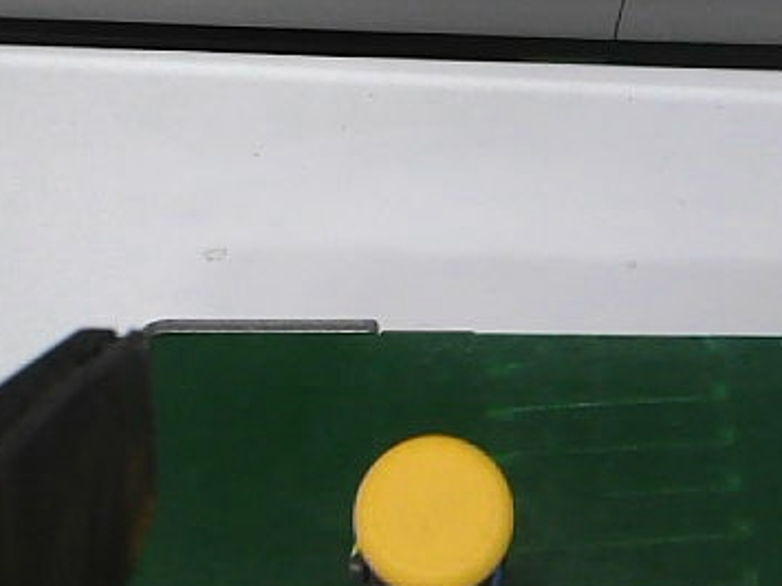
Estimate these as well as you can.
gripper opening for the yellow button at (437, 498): 3.9 centimetres
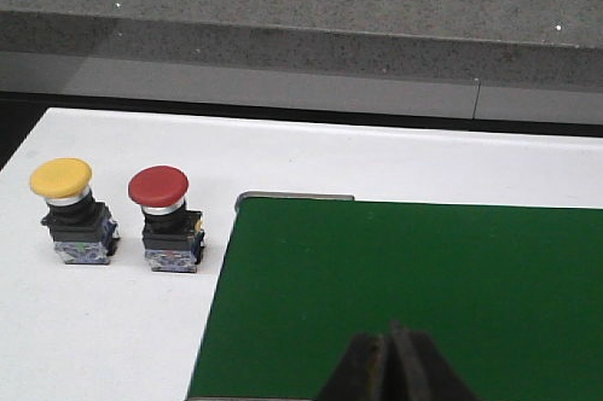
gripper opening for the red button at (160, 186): 3.8 centimetres
